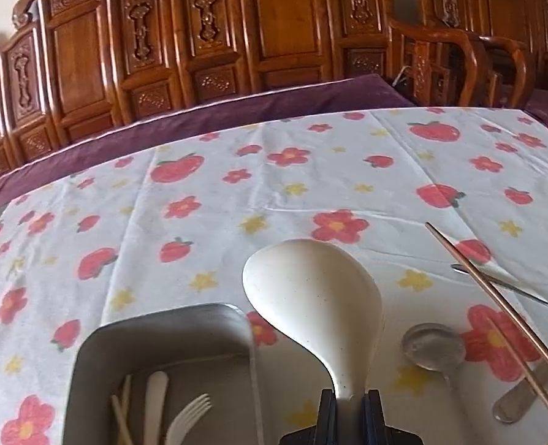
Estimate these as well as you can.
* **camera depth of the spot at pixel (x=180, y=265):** 35 cm
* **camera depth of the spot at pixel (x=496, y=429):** 18 cm
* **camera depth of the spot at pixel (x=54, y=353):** 29 cm
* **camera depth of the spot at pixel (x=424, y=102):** 94 cm
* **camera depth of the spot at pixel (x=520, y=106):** 70 cm
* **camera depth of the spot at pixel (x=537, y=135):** 52 cm
